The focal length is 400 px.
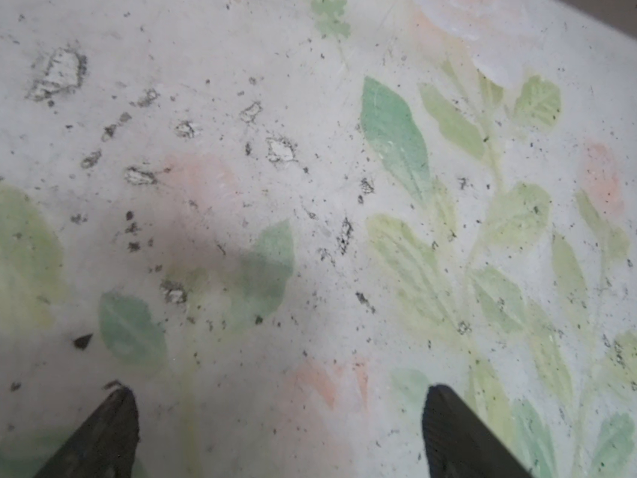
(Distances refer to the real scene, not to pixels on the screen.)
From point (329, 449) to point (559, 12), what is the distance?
28.3 cm

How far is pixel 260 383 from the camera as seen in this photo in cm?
12.5

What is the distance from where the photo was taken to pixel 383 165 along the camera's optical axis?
16.3 cm

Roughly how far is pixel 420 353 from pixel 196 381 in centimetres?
8.4

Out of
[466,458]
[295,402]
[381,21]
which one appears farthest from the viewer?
[381,21]

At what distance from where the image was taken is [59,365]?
0.320 feet

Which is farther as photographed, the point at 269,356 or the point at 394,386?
the point at 394,386

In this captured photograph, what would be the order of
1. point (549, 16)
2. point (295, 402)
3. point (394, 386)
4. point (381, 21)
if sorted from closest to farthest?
point (295, 402)
point (394, 386)
point (381, 21)
point (549, 16)

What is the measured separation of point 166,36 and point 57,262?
72 millimetres

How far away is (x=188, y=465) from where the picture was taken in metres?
0.112

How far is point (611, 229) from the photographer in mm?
250

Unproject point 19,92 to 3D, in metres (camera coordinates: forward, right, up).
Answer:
(0.097, -0.079, 0.036)

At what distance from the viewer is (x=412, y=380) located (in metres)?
0.156

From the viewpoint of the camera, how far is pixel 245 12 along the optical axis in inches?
5.37

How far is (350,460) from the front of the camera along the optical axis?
0.454 feet

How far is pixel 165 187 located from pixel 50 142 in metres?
0.032

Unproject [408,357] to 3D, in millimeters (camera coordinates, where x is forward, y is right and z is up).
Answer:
(157, 32, -39)

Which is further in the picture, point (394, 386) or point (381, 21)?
point (381, 21)

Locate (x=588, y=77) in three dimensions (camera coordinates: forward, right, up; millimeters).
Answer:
(268, 174, 100)

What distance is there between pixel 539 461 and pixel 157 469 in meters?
0.155

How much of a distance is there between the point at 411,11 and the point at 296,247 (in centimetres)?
12.5

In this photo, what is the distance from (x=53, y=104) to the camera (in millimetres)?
101

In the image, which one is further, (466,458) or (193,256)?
(193,256)
